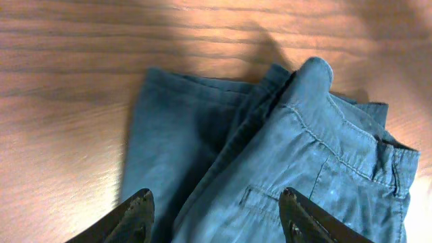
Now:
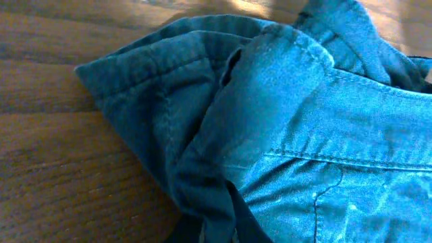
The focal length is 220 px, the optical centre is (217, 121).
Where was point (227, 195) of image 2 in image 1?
on the gripper
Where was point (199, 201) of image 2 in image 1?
on the gripper
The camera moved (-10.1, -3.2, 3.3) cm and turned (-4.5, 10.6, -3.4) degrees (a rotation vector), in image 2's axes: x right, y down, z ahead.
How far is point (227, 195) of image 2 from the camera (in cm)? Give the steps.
Same point in image 1: it moves with the camera, so can't triangulate
Depth by eye ~ 8.2 cm
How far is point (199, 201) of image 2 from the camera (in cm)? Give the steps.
Same point in image 1: it moves with the camera, so can't triangulate
Depth by eye ~ 7.8 cm
